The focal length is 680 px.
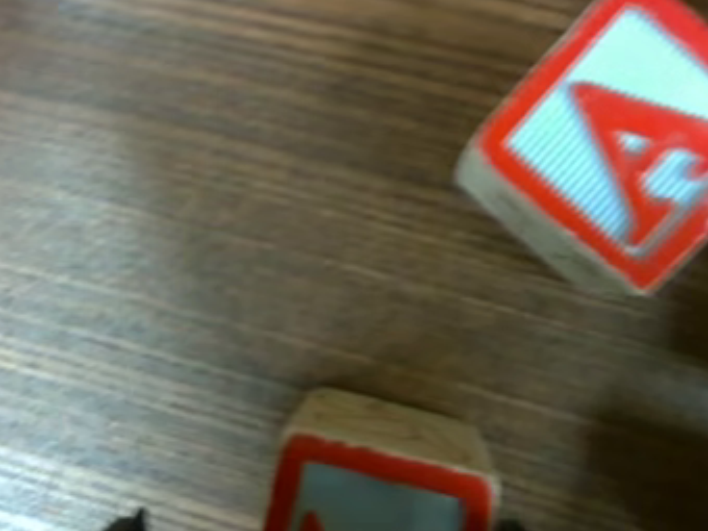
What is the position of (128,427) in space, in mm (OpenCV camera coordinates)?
(-42, 30, 122)

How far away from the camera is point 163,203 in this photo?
0.121 meters

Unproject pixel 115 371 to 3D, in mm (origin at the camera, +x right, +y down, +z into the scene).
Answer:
(-44, 20, 122)

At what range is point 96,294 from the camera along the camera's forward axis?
12.2cm

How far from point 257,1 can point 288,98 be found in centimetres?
1.8

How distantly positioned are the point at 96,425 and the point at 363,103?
0.076m

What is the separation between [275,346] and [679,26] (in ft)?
0.252

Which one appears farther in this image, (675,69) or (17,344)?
(17,344)

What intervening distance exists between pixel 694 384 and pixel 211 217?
0.087 metres

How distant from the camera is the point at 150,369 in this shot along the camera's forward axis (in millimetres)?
121

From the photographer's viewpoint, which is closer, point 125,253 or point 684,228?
point 684,228

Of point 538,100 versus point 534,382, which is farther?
point 534,382

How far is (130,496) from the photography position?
122 millimetres

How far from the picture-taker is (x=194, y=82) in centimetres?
12.0

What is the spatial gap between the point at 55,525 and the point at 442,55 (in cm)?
11.2

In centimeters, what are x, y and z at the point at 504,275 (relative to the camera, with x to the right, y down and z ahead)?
(2.6, 0.2, 11.7)

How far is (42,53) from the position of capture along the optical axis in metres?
0.122

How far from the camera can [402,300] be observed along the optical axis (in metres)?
0.118

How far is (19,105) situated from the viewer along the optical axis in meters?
0.123

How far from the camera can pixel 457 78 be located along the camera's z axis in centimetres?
11.7
